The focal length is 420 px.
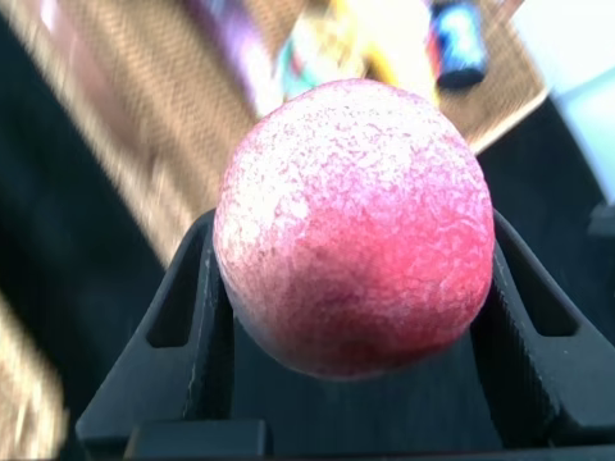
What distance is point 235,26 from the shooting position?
0.806 ft

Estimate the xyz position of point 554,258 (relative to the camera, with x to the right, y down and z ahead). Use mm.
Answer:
(273, 31, 455)

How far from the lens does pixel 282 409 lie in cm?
26.4

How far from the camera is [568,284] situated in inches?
18.03

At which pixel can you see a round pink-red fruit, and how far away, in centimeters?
(354, 224), 8.0 centimeters

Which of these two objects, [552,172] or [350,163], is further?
[552,172]

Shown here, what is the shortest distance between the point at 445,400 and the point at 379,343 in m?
0.287

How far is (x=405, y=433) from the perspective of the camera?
30.3 centimetres

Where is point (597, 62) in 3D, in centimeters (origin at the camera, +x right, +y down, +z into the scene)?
(32.7, -19.0, 46.0)

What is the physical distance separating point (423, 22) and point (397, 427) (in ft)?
1.073

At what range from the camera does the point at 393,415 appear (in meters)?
0.303

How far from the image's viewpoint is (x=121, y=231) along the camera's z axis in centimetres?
24.2

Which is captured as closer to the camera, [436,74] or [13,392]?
[13,392]

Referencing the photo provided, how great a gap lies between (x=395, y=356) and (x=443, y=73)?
337 millimetres

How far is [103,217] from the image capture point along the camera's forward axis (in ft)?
0.780

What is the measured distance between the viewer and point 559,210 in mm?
475

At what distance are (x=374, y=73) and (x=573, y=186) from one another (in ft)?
1.082

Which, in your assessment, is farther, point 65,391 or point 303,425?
point 303,425
